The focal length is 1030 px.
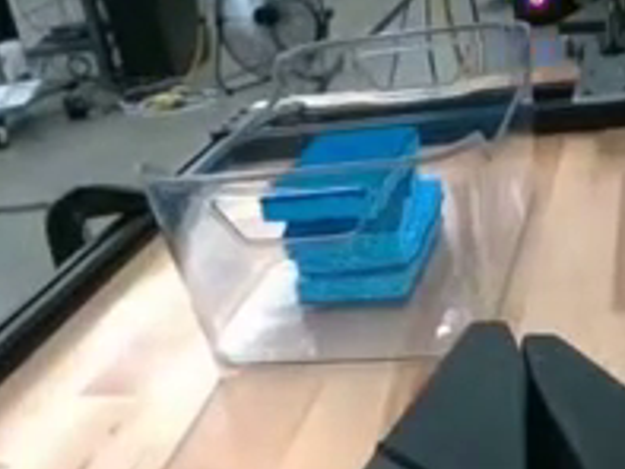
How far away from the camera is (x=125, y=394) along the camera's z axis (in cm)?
52.9

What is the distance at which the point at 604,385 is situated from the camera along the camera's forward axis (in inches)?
3.47

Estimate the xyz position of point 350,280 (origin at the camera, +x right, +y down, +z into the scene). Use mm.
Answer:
(20, 23, 514)

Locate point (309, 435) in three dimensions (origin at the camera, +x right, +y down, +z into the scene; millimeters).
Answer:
(0, 87, 454)

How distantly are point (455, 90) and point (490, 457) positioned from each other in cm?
57.9

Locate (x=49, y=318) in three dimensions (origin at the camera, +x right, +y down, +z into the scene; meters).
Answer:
(-0.150, 0.048, 0.619)

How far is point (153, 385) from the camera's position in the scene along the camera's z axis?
0.530 metres

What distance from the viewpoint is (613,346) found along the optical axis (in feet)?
1.501

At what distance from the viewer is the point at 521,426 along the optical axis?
8.1 cm

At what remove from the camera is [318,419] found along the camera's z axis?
46.5 centimetres

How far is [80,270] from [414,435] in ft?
1.934

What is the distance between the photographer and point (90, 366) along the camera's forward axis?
56.3 cm

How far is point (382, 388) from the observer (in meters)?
0.473

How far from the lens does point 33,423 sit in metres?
0.526
